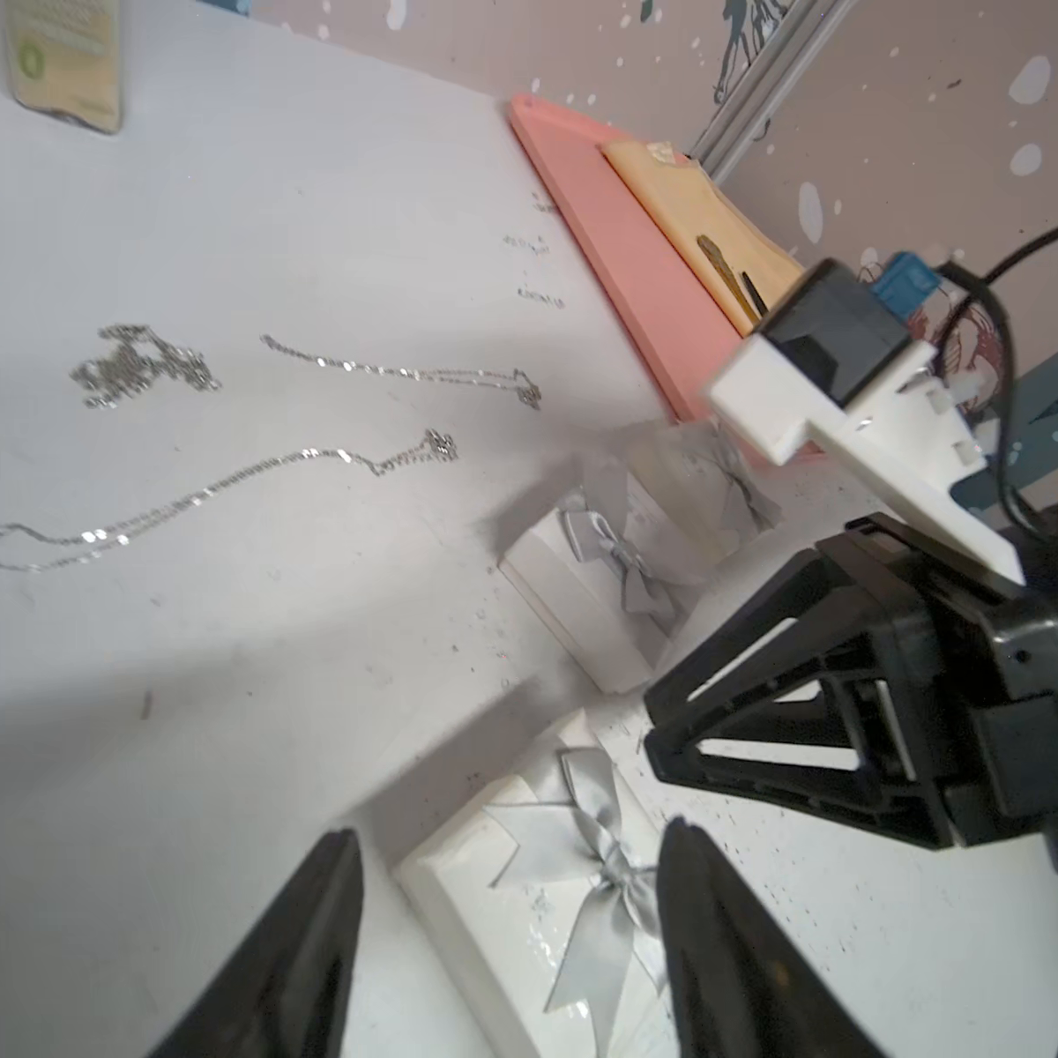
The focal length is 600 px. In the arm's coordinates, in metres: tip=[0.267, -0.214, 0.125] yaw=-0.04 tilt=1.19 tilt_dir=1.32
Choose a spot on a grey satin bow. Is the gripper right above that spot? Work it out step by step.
Grey satin bow: at (569, 835)
Where the gripper would land: (327, 927)
Gap right in the image: about 0.057 m
Gap up in the image: about 0.020 m
Image right, in the arm's axes = (cos(yaw), sin(yaw)) = (cos(-0.04), sin(-0.04)) = (0.999, -0.040)
Image up, in the arm's axes = (-sin(yaw), cos(yaw)) = (0.040, 0.999)
Move = gap right * image right + gap up * image up = 0.057 * (0.999, -0.040) + 0.020 * (0.040, 0.999) = (0.058, 0.018) m
Goal = tip + move = (0.267, -0.214) + (0.058, 0.018) = (0.325, -0.196) m
Length of the move = sqrt(0.058^2 + 0.018^2) = 0.061 m
Lined up (within 0.02 m)? 0.061 >= 0.02, so no
